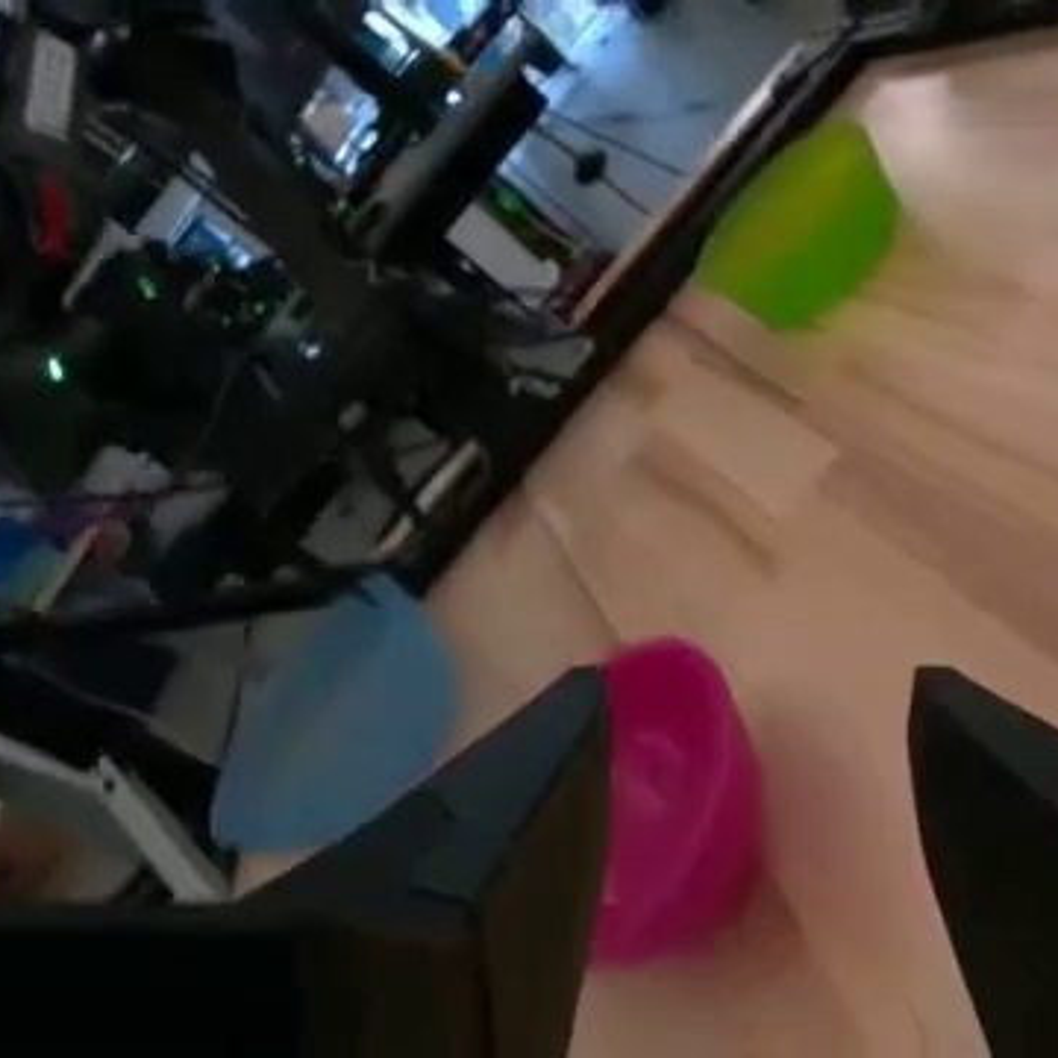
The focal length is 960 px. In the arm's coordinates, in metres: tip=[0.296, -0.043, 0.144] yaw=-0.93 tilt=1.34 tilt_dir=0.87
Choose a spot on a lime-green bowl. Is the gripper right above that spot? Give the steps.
Lime-green bowl: pixel (800, 239)
Where the gripper would land: right of the picture
Error right in the picture ≈ -0.038 m
Error up in the picture ≈ 0.407 m
Picture right, in the arm's axes = (cos(yaw), sin(yaw)) = (cos(-0.93), sin(-0.93)) = (0.598, -0.802)
Picture up, in the arm's axes = (-sin(yaw), cos(yaw)) = (0.802, 0.598)
Move = error right × picture right + error up × picture up = -0.038 × (0.598, -0.802) + 0.407 × (0.802, 0.598) = (0.304, 0.274) m
New position = tip + move = (0.296, -0.043) + (0.304, 0.274) = (0.600, 0.231) m
Distance to move = √(0.304² + 0.274²) = 0.409 m
Lined up (within 0.02 m)? 0.409 ≥ 0.02, so no
